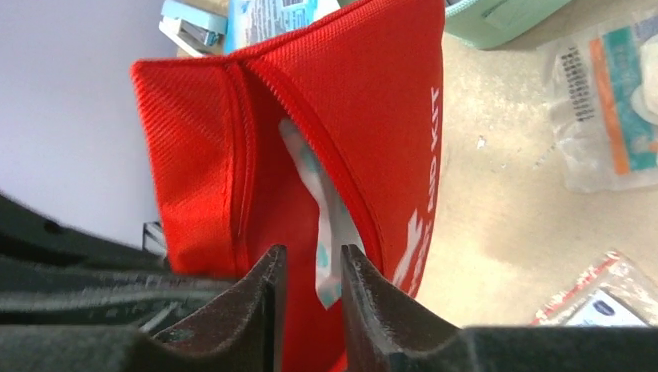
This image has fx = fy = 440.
- the spot at pixel x=144, y=290 z distance from camera: 0.145 m
- extra camera distance the spot at pixel x=109, y=129 compared to the spot at pixel x=170, y=218: 0.409 m
- nearer of the spot at pixel x=542, y=163 and the spot at pixel x=419, y=149: the spot at pixel x=419, y=149
- the spot at pixel x=529, y=39 depth: 0.283 m
- the spot at pixel x=450, y=48 camera distance: 0.318 m
- real distance the spot at pixel x=419, y=149 to the spot at pixel x=144, y=290: 0.109 m
- straight-line distance the spot at pixel x=542, y=163 to the spot at pixel x=529, y=39: 0.079 m
- the spot at pixel x=170, y=218 ↔ the spot at pixel x=109, y=129 distance: 0.476 m
